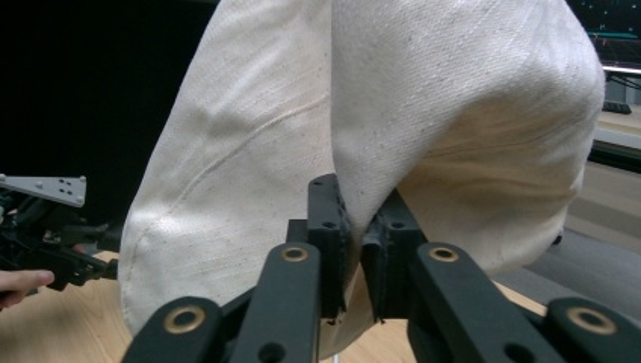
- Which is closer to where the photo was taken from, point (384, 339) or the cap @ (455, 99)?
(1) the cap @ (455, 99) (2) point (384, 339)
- 1
